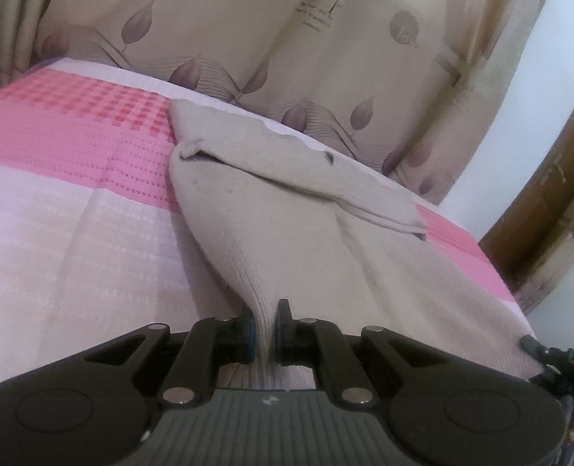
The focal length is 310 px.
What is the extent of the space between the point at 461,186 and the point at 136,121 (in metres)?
0.830

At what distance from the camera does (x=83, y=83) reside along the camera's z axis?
34.2cm

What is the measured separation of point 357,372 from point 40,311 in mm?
174

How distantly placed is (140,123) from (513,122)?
900mm

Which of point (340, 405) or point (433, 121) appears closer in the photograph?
point (340, 405)

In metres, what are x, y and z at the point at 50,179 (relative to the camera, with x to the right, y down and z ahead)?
(-0.203, -0.046, 0.197)

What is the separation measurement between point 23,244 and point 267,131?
0.397 metres

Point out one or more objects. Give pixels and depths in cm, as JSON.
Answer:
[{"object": "pink bed", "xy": [48, 215], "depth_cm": 17.5}, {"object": "beige cloth", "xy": [293, 224], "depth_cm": 31.3}]

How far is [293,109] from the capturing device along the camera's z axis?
0.583 meters

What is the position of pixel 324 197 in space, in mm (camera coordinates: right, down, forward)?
(50, -48, 401)

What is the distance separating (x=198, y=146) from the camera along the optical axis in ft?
1.039

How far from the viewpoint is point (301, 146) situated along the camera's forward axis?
1.639ft

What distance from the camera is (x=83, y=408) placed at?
0.045 m

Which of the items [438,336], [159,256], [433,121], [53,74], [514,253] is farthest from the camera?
[514,253]

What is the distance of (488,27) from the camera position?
0.448m

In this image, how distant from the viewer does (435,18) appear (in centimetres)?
45.4

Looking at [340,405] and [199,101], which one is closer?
[340,405]

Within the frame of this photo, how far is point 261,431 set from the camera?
0.161ft
